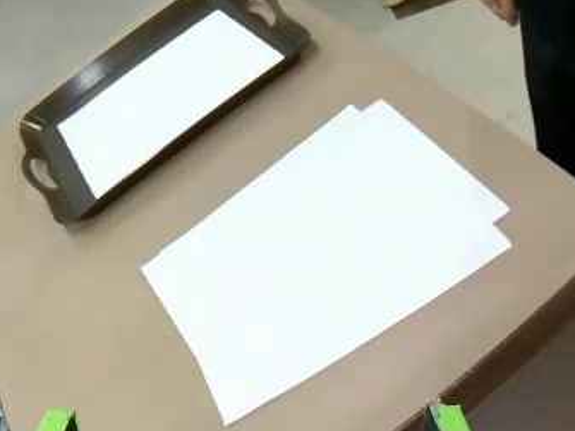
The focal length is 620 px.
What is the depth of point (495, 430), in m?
0.428
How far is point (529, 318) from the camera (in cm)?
43.8
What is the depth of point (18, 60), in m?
3.257
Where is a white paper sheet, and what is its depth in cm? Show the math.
Pixel: (217, 59)
Edges: (78, 162), (250, 31)
Size in pixels = √((250 − 78)² + (162 − 31)²) = 216 px
True size ≈ 29.8 cm
Depth = focal length × true size / size in pixels = 620 × 29.8 / 216 = 85.5 cm
